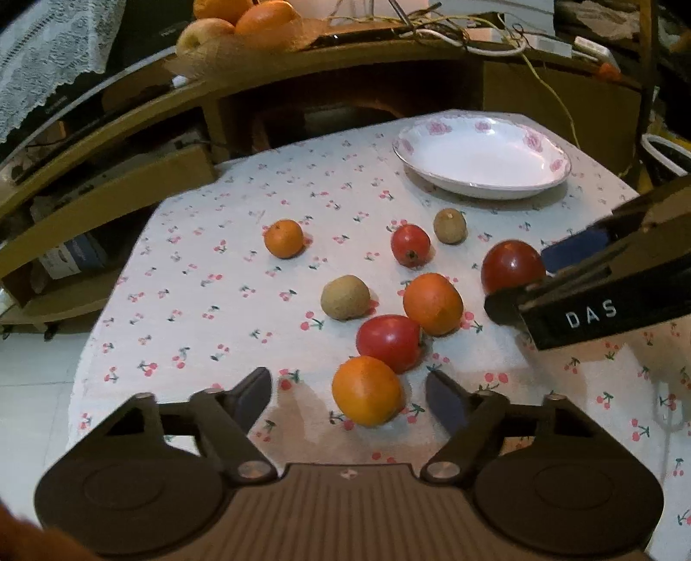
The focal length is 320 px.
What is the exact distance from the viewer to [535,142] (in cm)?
28.1

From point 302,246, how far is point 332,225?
0.110 ft

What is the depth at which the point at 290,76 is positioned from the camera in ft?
1.10

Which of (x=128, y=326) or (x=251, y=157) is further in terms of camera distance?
(x=251, y=157)

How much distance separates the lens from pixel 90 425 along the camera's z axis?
0.509 ft

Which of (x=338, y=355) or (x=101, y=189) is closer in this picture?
(x=338, y=355)

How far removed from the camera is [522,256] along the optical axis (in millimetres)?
161

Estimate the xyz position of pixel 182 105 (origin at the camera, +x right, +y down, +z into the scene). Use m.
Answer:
(-0.213, -0.250, 0.318)

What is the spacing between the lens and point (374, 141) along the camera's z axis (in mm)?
369

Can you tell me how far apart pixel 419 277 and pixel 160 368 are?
0.574ft

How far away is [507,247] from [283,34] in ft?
1.12

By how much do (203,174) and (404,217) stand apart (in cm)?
27.1

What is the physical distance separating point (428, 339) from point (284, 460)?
10.2 cm

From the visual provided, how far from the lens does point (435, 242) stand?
23.3 centimetres

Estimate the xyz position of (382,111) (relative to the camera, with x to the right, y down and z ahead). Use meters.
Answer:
(0.054, -0.287, 0.432)

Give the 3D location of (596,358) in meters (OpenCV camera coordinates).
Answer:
(0.148, 0.035, 0.146)

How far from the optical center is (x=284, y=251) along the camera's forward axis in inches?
9.27

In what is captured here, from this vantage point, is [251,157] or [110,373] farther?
[251,157]

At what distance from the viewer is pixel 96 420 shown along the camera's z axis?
157 millimetres

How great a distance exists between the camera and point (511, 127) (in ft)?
0.98

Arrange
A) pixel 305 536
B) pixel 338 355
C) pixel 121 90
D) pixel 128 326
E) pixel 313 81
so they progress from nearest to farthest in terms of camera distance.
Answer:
1. pixel 305 536
2. pixel 338 355
3. pixel 128 326
4. pixel 313 81
5. pixel 121 90

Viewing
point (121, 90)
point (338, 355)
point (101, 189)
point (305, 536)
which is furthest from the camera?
point (121, 90)

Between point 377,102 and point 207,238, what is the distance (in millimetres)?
320
